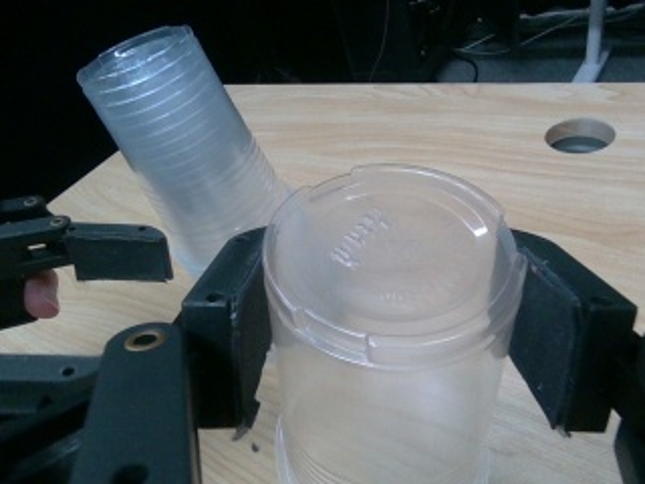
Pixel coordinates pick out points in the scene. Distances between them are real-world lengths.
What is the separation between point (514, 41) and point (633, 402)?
183.8 centimetres

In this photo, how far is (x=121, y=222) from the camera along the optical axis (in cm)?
46.4

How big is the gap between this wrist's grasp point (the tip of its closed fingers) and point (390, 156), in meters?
0.31

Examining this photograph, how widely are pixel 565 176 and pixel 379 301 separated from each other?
0.30 meters

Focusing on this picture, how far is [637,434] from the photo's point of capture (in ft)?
0.21

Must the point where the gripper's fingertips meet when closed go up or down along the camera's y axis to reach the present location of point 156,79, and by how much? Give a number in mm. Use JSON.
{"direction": "up", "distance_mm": 68}

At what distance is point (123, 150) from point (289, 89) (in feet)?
1.42

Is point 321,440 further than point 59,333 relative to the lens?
No

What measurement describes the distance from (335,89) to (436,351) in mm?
517

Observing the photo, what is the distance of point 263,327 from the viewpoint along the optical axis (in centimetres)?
8.5

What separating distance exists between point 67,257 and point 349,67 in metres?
1.63

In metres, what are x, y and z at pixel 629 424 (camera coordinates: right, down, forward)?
(0.047, 0.028, 0.065)

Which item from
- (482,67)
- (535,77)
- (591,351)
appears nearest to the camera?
(591,351)

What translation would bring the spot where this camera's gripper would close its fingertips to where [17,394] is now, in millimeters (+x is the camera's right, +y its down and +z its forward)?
(-100, 37, 15)

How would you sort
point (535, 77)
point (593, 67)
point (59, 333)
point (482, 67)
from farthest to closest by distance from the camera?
1. point (482, 67)
2. point (535, 77)
3. point (593, 67)
4. point (59, 333)

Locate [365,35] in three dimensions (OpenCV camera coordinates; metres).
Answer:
(0.156, -0.733, 1.541)

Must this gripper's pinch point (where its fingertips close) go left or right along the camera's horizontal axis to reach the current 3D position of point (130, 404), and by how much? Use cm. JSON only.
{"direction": "left", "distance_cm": 3.7}

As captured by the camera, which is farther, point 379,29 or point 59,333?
point 379,29

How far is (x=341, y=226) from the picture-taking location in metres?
0.08

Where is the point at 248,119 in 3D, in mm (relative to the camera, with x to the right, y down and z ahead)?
(-92, -154, 556)

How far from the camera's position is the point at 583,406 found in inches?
2.83

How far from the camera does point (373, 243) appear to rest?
8.1 cm

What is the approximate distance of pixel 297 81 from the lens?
167.4 cm

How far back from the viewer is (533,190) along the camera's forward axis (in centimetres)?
31.3

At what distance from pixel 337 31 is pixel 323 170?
4.445ft

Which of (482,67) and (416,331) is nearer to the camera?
(416,331)

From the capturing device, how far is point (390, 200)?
8.6 centimetres
